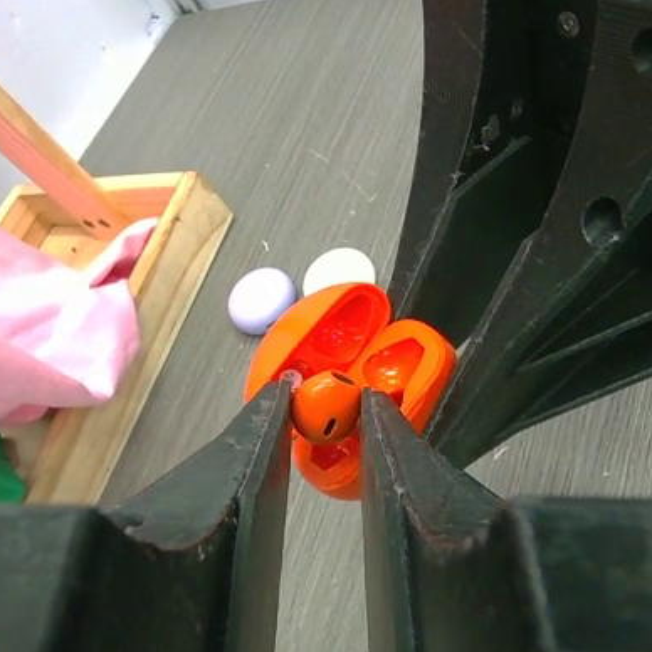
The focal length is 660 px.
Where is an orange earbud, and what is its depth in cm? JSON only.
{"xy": [325, 409], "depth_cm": 13.8}
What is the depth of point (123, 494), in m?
0.430
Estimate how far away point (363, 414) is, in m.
0.128
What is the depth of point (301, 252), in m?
0.481
